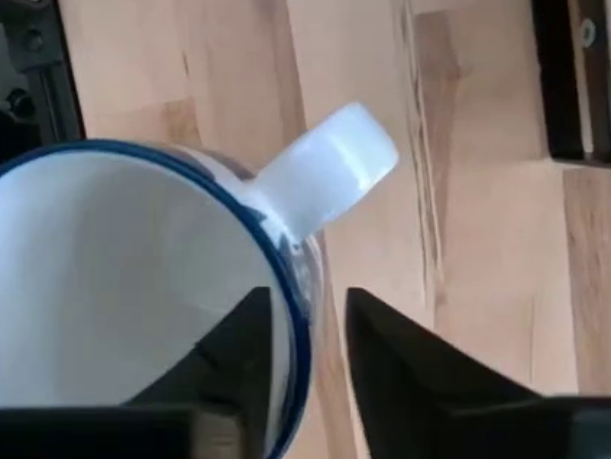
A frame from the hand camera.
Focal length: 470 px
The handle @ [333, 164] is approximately 17mm in width.
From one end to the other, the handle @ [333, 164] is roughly 28mm.
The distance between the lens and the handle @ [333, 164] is 91mm.
